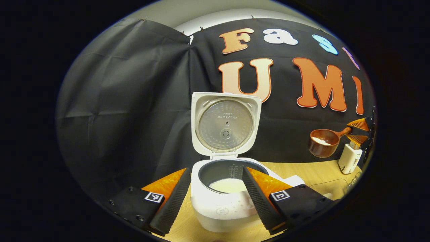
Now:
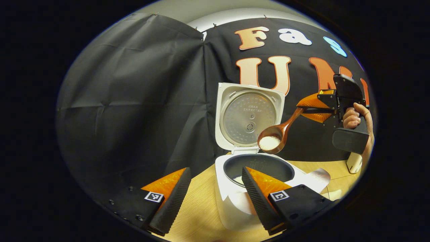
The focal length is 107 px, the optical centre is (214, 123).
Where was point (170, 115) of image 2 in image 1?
[155, 122]
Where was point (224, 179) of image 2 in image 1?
[198, 185]
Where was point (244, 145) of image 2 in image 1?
[221, 150]
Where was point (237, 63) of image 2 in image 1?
[219, 68]
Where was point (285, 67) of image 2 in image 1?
[267, 70]
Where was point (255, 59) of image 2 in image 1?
[237, 63]
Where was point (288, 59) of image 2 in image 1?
[270, 61]
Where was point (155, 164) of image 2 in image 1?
[145, 168]
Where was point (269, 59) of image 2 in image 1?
[251, 62]
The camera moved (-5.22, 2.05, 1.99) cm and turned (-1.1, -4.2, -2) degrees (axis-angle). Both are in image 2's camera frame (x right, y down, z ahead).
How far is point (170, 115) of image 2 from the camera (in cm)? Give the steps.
Match in image 1: (155, 122)
Lens distortion: too large to triangulate
Estimated depth ~ 59.2 cm
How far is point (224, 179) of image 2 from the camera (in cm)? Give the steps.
Match in image 1: (198, 185)
Lens distortion: too large to triangulate
Estimated depth ~ 20.3 cm
